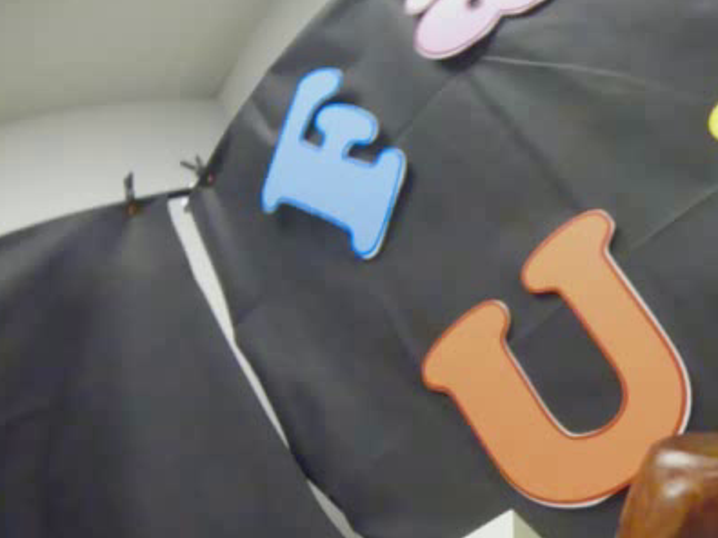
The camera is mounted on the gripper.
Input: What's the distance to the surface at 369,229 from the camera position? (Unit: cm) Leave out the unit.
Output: 88.0
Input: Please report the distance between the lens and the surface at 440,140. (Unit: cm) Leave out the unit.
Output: 79.2
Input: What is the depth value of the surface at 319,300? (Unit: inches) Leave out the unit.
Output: 37.6
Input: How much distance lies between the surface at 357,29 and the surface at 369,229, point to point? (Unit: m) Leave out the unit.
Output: 0.449
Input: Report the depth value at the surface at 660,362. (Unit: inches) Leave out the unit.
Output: 20.6
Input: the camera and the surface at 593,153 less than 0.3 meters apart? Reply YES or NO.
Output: NO
